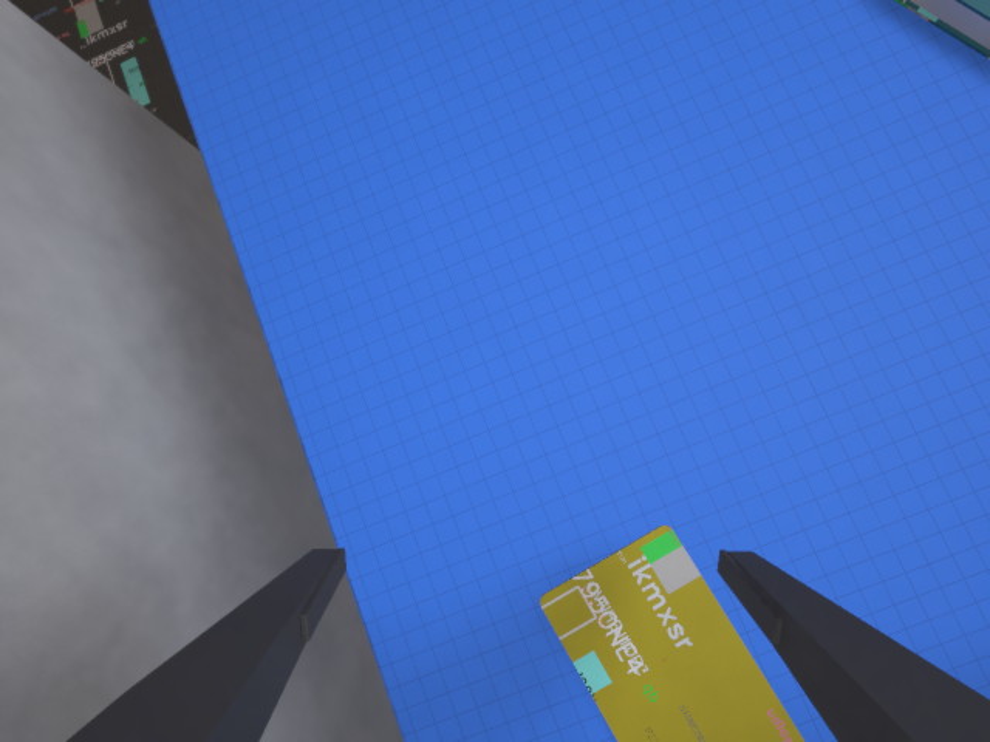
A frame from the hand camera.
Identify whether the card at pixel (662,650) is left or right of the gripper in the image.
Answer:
right
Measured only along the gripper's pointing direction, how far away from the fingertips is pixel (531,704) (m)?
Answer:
0.016 m
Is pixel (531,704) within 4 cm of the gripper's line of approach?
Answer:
no
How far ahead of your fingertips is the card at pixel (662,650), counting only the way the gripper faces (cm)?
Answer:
1.8 cm
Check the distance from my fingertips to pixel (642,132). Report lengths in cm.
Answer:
16.0 cm
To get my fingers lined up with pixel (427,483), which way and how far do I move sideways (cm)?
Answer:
left 3.6 cm
